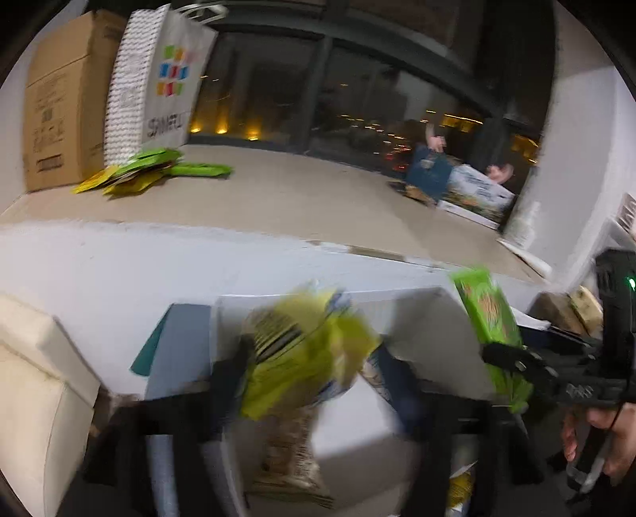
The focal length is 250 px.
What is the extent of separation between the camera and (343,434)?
0.748ft

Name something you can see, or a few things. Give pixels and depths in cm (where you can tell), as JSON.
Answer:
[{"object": "cream sofa", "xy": [36, 382]}, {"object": "yellow-green snack bag", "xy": [302, 350]}, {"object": "beige snack packet", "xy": [290, 457]}, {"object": "open white box", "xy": [417, 314], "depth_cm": 30.6}]

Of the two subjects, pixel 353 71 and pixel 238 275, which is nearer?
pixel 238 275

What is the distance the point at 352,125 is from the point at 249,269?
64.6 cm

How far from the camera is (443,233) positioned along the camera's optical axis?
0.45 meters

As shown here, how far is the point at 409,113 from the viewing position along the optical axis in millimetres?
650

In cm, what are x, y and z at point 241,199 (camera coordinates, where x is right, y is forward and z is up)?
(-10.7, 34.2, 11.2)

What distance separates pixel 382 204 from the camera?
0.49m

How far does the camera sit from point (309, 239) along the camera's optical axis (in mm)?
293

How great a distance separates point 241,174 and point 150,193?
7.46 inches

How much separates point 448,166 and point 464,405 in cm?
68.8

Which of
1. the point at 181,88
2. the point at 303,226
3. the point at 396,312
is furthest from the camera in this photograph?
the point at 181,88

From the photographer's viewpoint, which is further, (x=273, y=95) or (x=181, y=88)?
(x=273, y=95)

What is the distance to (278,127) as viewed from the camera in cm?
66.5

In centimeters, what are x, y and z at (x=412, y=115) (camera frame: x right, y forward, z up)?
(33.7, 65.4, 54.7)

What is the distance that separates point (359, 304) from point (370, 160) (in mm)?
676

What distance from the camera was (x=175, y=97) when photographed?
0.44m

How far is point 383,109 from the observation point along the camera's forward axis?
643mm
